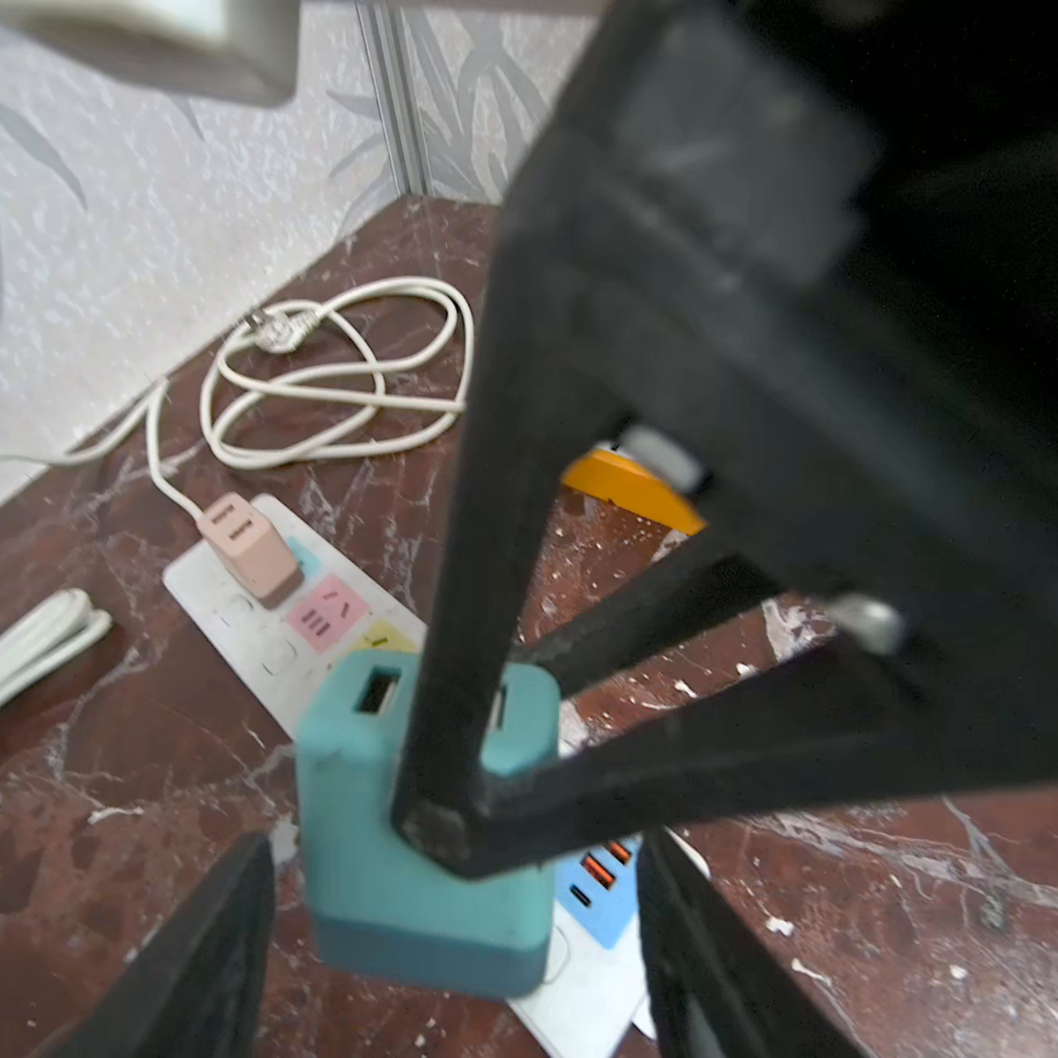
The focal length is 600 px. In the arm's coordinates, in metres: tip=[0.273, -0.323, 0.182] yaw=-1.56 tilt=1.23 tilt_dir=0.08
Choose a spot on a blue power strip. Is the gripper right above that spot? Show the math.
Blue power strip: at (592, 875)
Spot straight below the gripper: (452, 870)
Error right in the picture ~ 0.025 m
Error up in the picture ~ 0.034 m
Picture right, in the arm's axes = (cos(yaw), sin(yaw)) = (cos(-1.56), sin(-1.56)) = (0.011, -1.000)
Picture up, in the arm's axes = (-sin(yaw), cos(yaw)) = (1.000, 0.011)
Move = error right * picture right + error up * picture up = 0.025 * (0.011, -1.000) + 0.034 * (1.000, 0.011) = (0.034, -0.025) m
New position = tip + move = (0.273, -0.323) + (0.034, -0.025) = (0.307, -0.348) m
Distance to move = sqrt(0.034**2 + (-0.025)**2) = 0.042 m
Lined up (within 0.02 m)? 0.042 >= 0.02, so no
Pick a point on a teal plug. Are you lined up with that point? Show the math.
Teal plug: at (410, 923)
Spot straight below the gripper: (452, 870)
Error right in the picture ~ -0.007 m
Error up in the picture ~ -0.007 m
Picture right, in the arm's axes = (cos(yaw), sin(yaw)) = (cos(-1.56), sin(-1.56)) = (0.011, -1.000)
Picture up, in the arm's axes = (-sin(yaw), cos(yaw)) = (1.000, 0.011)
Move = error right * picture right + error up * picture up = -0.007 * (0.011, -1.000) + (-0.007) * (1.000, 0.011) = (-0.007, 0.007) m
New position = tip + move = (0.273, -0.323) + (-0.007, 0.007) = (0.266, -0.316) m
Distance to move = sqrt((-0.007)**2 + 0.007**2) = 0.010 m
Lined up (within 0.02 m)? 0.010 < 0.02, so yes
